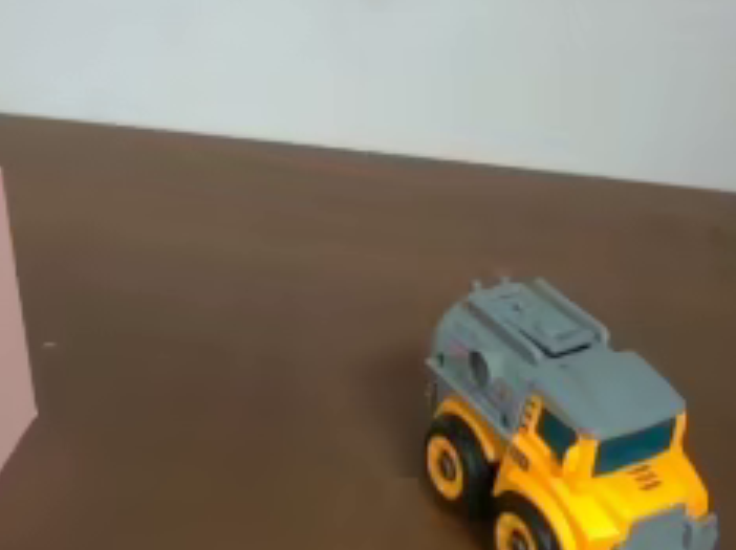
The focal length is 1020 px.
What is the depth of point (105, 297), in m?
0.472
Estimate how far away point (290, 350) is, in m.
0.441
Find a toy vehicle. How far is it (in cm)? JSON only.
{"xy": [558, 419], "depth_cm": 30.6}
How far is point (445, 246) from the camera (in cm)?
52.8
